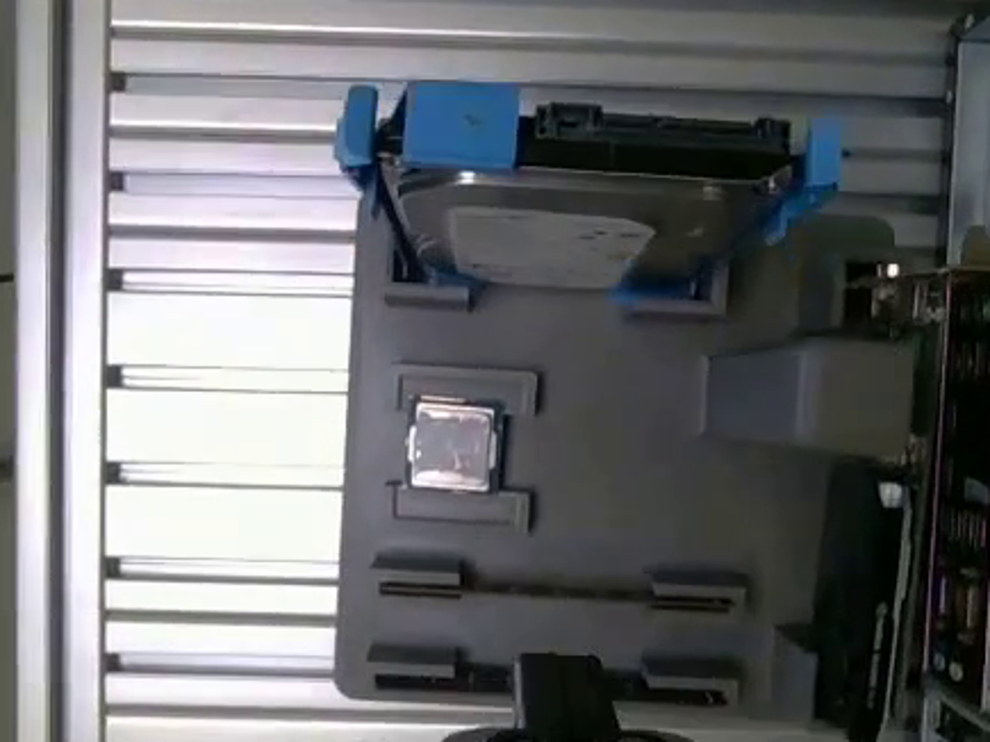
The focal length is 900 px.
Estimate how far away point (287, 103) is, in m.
0.362
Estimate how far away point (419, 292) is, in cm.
32.1
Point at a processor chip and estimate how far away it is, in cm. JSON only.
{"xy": [451, 433], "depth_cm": 34.8}
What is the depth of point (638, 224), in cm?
24.5
